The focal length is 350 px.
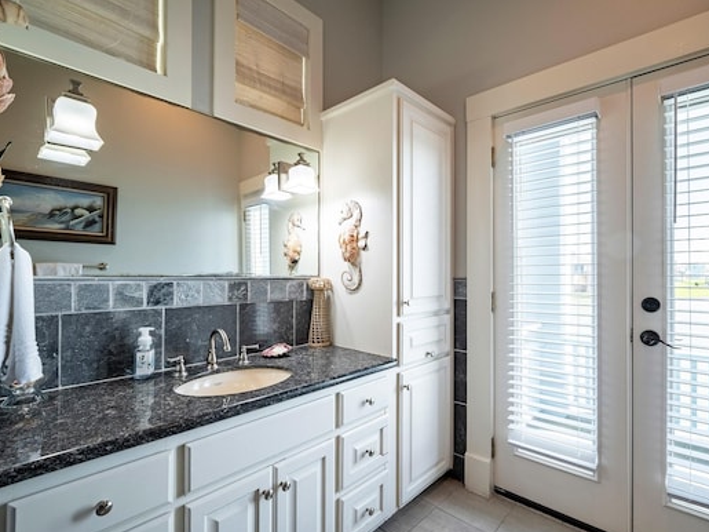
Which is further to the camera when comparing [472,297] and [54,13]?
[472,297]

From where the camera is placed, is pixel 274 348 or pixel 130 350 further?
pixel 274 348

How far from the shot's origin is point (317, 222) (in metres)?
1.99

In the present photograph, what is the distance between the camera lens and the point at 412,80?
2.25m

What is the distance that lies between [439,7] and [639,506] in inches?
110

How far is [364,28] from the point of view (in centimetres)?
235

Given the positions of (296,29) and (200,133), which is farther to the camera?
(296,29)

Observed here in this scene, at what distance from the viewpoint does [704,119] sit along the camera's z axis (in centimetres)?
124

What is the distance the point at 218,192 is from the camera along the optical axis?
167cm

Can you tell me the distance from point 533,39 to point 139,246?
6.79 ft

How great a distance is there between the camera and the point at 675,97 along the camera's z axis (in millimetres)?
1303

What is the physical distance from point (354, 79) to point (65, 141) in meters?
1.59

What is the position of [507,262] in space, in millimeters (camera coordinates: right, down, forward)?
(814, -16, 1768)

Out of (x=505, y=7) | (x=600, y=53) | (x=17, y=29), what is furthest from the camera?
(x=505, y=7)

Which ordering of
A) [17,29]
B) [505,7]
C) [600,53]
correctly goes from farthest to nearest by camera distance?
[505,7], [600,53], [17,29]

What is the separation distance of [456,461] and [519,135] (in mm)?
1839

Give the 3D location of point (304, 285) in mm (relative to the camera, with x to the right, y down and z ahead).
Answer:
(-258, 112, 1938)

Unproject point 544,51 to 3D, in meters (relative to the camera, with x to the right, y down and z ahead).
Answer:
(0.96, -1.07, 1.67)

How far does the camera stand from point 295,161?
1.91m

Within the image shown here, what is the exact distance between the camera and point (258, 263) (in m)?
1.77

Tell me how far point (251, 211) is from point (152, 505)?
1195 millimetres

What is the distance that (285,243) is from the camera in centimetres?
187

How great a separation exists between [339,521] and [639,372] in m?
1.39
